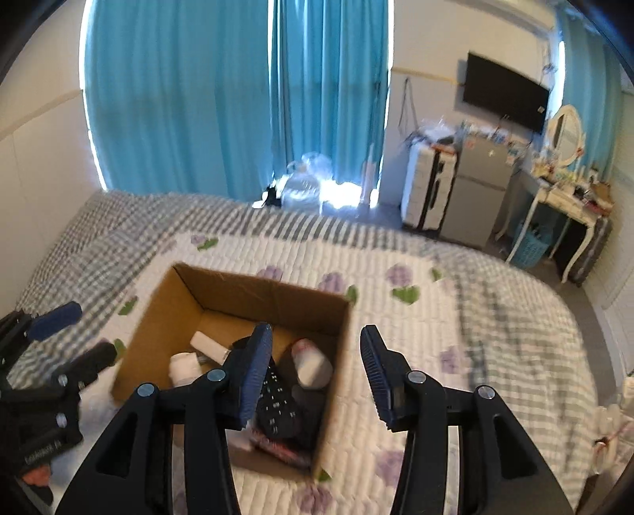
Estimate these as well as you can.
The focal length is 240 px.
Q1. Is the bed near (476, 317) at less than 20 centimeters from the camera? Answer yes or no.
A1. no

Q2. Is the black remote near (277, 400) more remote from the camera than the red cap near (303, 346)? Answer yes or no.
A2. no

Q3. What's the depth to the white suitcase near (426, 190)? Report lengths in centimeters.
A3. about 141.0 centimeters

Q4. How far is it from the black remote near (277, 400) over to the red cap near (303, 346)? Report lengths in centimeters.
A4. about 7.1 centimeters

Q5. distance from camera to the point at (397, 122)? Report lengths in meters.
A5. about 1.536 meters

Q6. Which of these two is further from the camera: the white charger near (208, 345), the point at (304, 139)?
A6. the point at (304, 139)

